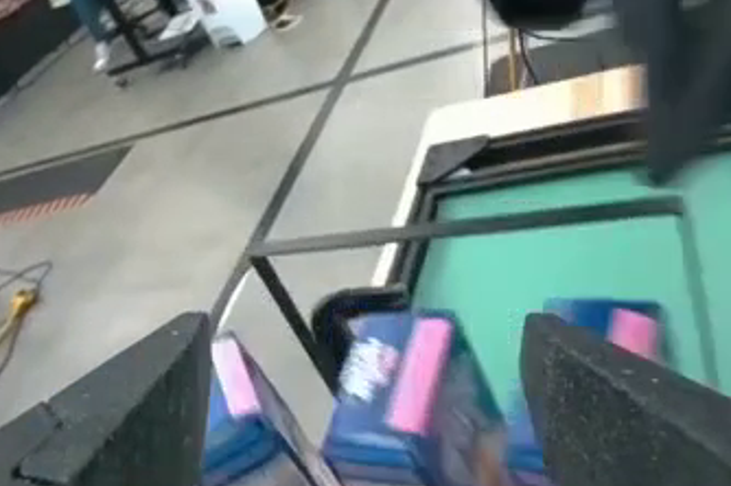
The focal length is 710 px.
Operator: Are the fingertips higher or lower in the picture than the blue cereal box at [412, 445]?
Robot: In the picture, the fingertips appear higher than the blue cereal box at [412, 445].
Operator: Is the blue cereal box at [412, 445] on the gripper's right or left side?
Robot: From what I can see, right.
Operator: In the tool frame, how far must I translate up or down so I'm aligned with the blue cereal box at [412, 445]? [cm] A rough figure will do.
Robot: The gripper should go 10 cm down.
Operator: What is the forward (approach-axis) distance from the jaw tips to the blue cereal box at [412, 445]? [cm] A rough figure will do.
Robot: The blue cereal box at [412, 445]: 11 cm.
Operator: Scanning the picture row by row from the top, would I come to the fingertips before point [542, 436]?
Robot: Yes.
